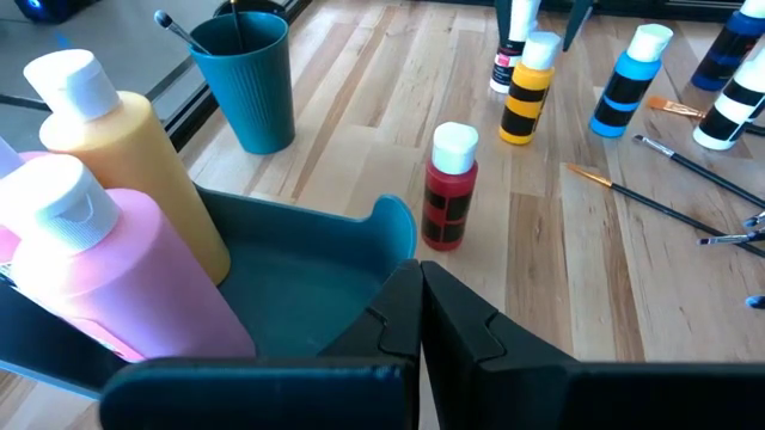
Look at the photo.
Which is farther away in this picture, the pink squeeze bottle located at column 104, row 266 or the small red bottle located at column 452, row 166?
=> the small red bottle
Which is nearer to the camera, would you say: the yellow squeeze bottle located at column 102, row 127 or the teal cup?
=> the yellow squeeze bottle
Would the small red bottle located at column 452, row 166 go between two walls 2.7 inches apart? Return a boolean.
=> true
